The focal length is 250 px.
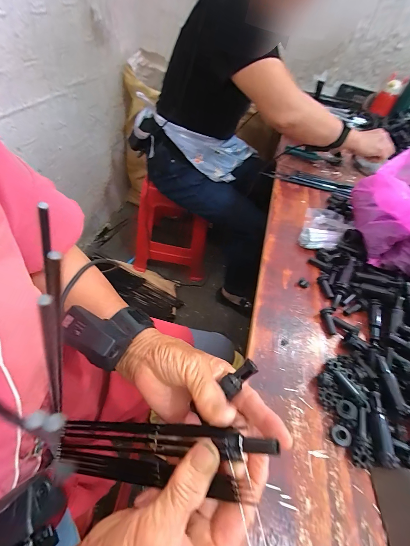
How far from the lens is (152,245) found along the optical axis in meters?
1.199

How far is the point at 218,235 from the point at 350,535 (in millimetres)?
955

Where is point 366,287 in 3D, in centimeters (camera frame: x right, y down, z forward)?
(25.0, 2.2, 39.4)

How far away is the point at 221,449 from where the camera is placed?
177 mm

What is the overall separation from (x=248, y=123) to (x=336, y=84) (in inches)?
16.20

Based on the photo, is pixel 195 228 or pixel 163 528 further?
pixel 195 228

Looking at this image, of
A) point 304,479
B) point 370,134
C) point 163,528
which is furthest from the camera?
point 370,134

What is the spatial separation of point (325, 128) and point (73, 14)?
898 mm

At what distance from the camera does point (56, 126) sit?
34.92 inches

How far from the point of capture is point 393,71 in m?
1.025

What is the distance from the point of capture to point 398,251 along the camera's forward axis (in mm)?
393

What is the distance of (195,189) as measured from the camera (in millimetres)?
877

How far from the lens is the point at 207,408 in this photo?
0.620ft

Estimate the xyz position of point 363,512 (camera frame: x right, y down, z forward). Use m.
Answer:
(0.147, 0.223, 0.236)

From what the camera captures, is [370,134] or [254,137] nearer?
[370,134]

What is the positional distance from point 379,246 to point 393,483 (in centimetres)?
30.3

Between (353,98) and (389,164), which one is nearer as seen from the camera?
(389,164)

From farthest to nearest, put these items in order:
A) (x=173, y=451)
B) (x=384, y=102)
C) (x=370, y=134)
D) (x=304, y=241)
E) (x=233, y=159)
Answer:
(x=384, y=102) → (x=233, y=159) → (x=370, y=134) → (x=304, y=241) → (x=173, y=451)

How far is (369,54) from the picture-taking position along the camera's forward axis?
1044 millimetres

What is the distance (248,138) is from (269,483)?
1346 millimetres

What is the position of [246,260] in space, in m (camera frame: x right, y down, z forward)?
(0.186, -0.054, 1.132)

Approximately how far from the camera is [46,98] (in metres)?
0.804

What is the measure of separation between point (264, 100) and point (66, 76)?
74.6cm
